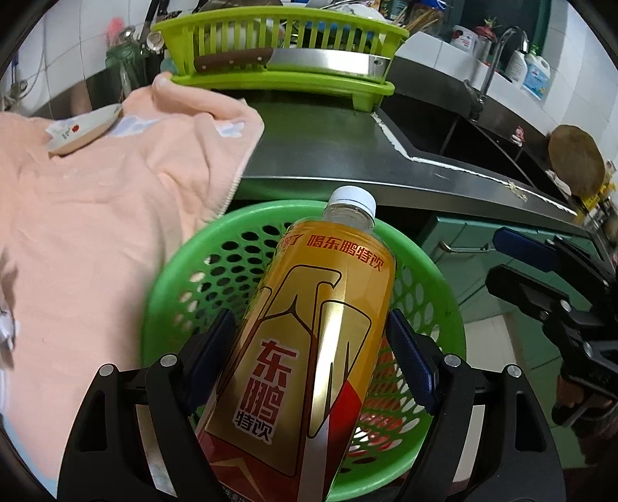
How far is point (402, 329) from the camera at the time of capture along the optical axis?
9.6 cm

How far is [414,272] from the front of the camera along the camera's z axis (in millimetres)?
225

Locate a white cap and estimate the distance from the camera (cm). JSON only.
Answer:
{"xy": [353, 199], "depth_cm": 13.0}

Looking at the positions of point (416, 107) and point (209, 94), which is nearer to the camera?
point (209, 94)

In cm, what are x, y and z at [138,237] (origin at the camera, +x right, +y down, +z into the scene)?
(-13.3, -0.9, 15.0)

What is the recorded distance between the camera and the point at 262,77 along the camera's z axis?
0.29m

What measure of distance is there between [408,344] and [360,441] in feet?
0.55

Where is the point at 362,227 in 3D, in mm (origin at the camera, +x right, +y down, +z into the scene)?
(28, -12, 126)

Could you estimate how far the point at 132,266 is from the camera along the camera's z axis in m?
0.14

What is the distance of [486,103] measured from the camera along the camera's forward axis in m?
0.52

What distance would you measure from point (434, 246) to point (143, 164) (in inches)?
15.54

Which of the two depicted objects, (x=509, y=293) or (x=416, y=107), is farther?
(x=416, y=107)

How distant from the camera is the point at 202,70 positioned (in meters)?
0.26

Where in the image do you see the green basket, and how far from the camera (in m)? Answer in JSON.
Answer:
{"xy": [436, 309], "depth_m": 0.202}

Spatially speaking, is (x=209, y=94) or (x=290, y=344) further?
(x=209, y=94)

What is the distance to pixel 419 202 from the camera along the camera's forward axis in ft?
0.85

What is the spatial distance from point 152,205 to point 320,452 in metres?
0.20

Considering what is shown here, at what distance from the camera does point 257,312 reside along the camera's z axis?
0.306 feet
